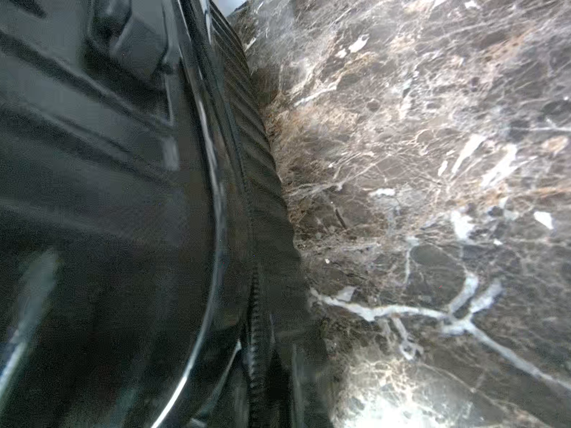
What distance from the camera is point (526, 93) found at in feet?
0.468

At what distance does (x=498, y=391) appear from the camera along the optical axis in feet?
0.382

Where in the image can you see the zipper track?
(255, 314)

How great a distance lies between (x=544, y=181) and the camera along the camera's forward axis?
129 mm

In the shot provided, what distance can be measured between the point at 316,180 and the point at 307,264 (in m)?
0.063

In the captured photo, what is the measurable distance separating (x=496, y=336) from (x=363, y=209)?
89 mm

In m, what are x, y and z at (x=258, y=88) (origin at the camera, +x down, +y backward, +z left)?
(-0.131, -0.272, 0.032)

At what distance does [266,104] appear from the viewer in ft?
0.845

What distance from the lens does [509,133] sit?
142mm

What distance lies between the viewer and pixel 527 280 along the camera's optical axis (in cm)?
12.2

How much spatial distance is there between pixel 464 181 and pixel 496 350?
8.2cm

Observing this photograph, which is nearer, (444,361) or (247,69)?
(444,361)

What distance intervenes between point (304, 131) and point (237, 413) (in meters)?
0.199

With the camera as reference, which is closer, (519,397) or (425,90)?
(519,397)

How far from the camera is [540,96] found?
0.139 metres

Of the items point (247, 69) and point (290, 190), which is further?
point (247, 69)

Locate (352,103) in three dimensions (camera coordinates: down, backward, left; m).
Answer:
(-0.083, -0.201, -0.053)

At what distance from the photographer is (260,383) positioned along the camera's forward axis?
0.077m
